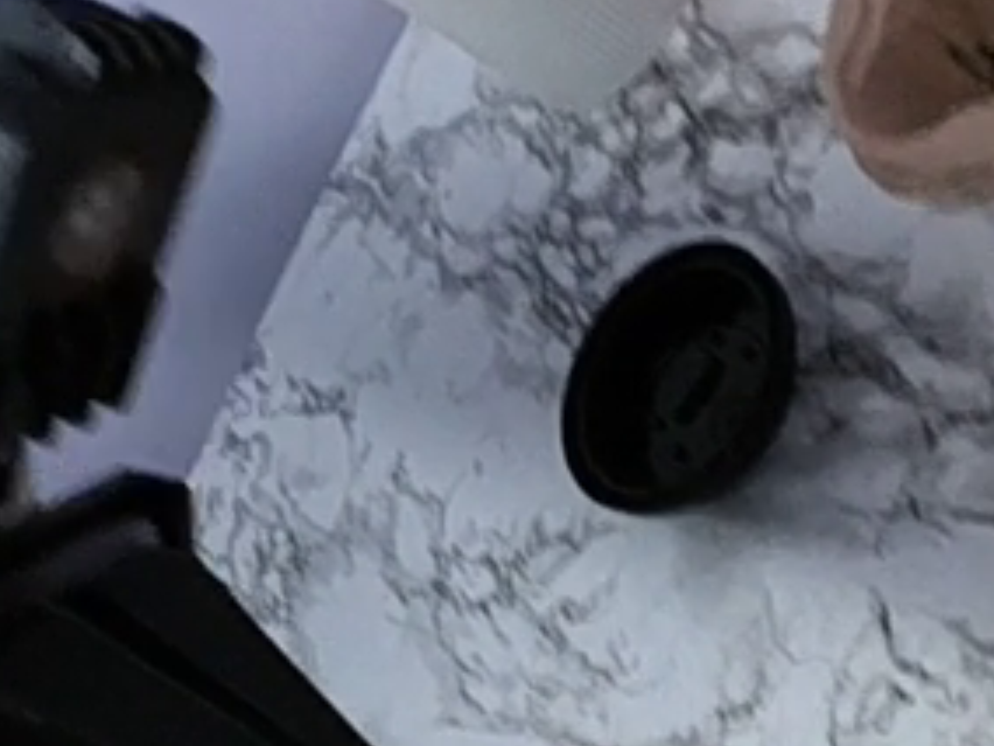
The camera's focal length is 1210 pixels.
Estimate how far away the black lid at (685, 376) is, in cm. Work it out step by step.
Actual size ≈ 8.7 cm
Endpoints: (620, 508), (746, 254)
Size in pixels = √((746 − 620)² + (508 − 254)²) = 284 px
Depth = focal length × actual size ÷ size in pixels = 1210 × 8.7 ÷ 284 = 37.1 cm
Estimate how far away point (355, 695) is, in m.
0.487
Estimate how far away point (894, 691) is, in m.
0.286
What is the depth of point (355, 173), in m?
0.707
